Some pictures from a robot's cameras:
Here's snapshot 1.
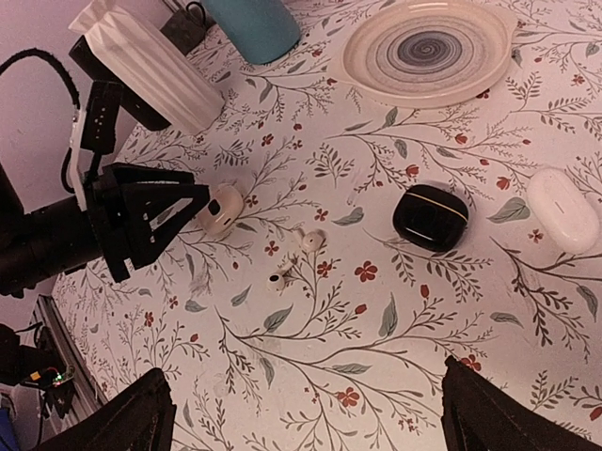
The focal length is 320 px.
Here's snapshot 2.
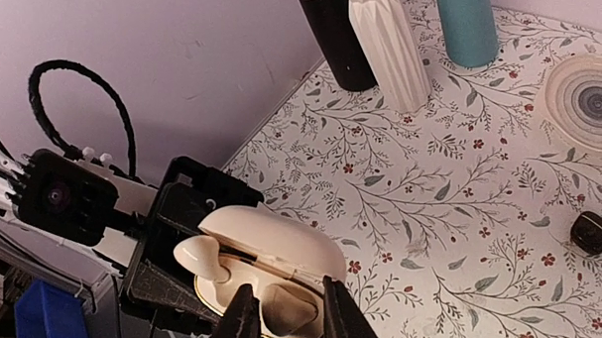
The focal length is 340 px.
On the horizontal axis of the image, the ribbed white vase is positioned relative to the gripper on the right.
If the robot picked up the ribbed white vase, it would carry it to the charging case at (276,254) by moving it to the left in the frame.
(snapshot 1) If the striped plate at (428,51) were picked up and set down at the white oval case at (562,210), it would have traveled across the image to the right.
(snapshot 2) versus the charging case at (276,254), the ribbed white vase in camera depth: farther
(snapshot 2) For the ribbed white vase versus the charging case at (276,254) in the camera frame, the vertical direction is up.
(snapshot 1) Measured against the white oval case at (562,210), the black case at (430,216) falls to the left in the image.
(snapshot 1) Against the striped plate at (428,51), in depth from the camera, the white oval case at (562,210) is closer.
